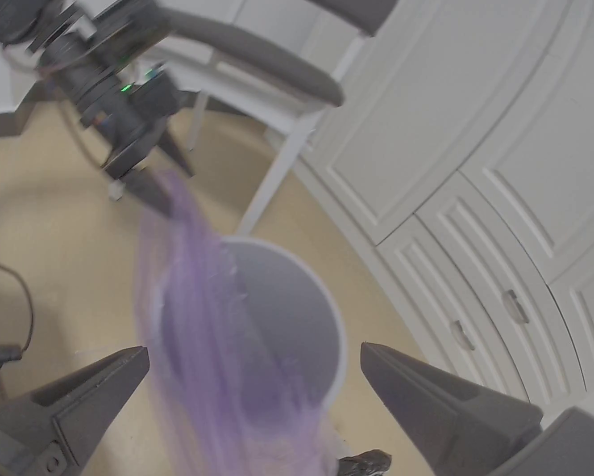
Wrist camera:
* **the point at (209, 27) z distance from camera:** 22.4 cm.
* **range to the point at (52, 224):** 33.1 cm.
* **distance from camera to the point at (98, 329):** 29.4 cm.
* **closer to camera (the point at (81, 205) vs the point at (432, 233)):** The point at (81, 205).
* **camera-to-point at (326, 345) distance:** 28.8 cm.
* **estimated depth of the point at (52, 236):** 31.9 cm.
